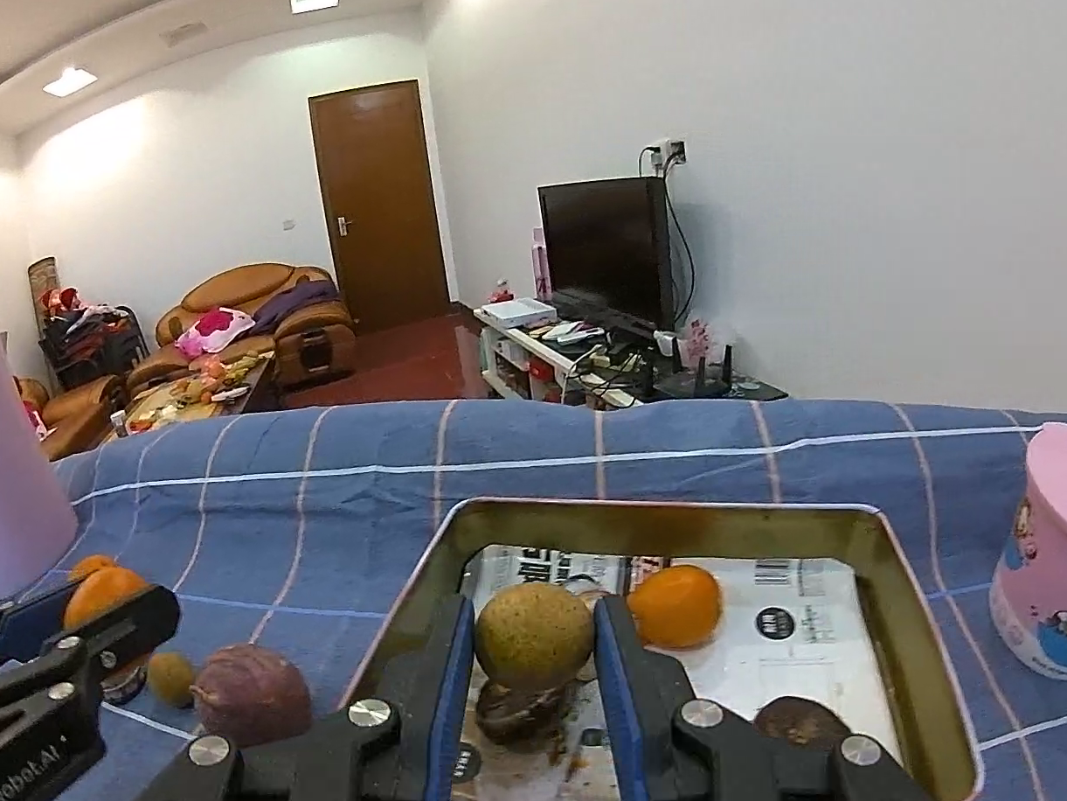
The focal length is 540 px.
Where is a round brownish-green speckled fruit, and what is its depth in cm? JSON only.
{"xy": [534, 632], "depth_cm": 10.9}
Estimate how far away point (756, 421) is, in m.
0.269
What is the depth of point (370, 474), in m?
0.300
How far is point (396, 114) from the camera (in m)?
3.476
